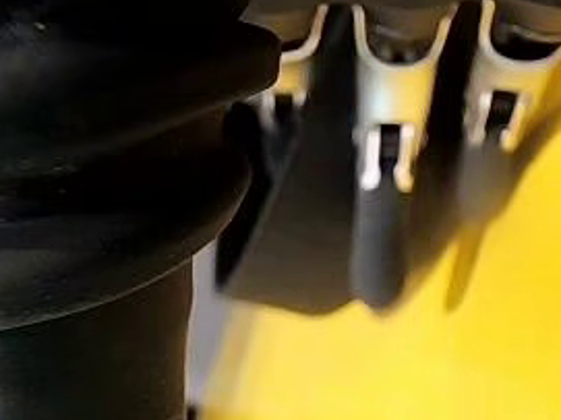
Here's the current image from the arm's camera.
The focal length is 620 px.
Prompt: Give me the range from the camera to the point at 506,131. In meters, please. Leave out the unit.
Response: 0.140

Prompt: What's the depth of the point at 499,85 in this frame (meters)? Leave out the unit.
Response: 0.127

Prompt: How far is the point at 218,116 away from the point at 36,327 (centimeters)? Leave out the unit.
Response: 2.9

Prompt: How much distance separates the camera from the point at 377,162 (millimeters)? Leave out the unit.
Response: 139

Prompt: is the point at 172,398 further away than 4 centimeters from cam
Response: Yes.

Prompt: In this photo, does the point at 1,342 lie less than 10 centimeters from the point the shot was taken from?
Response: Yes.

